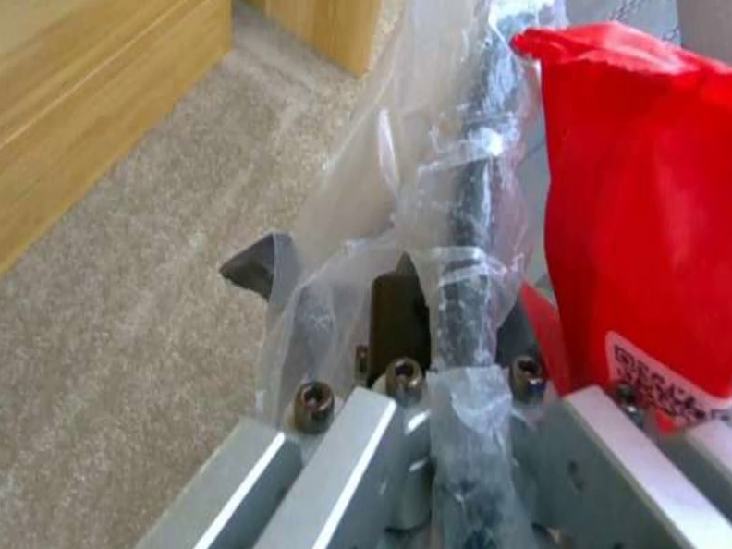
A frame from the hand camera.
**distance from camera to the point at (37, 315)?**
16.1 in.

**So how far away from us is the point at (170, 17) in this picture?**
19.4 in.

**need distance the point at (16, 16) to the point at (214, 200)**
8.2 in.

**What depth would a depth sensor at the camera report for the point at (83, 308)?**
16.6 in.

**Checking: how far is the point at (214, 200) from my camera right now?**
19.7 in.

